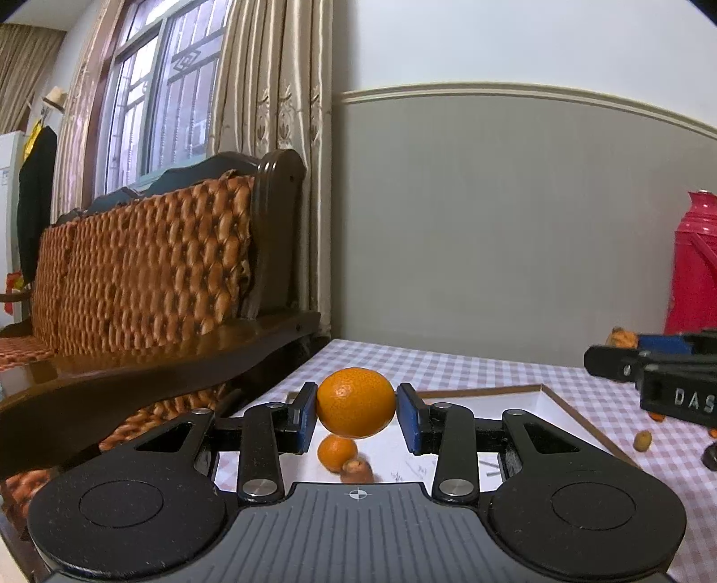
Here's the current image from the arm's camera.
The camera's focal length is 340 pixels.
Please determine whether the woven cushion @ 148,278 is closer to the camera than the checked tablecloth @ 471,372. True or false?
false
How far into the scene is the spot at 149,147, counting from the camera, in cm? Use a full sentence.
Relative to the camera, the spot at 149,147 sits at a depth of 106.3cm.
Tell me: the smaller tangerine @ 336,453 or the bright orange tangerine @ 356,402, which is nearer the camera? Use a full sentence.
Between the smaller tangerine @ 336,453 and the bright orange tangerine @ 356,402, the one closer to the camera is the bright orange tangerine.
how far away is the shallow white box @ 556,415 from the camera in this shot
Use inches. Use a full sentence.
The range from the camera to the shallow white box @ 556,415 is 13.4in.
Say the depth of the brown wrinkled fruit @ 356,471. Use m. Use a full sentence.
The brown wrinkled fruit @ 356,471 is at a depth of 0.261m.
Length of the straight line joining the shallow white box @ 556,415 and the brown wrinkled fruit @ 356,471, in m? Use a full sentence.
The shallow white box @ 556,415 and the brown wrinkled fruit @ 356,471 are 0.253m apart.
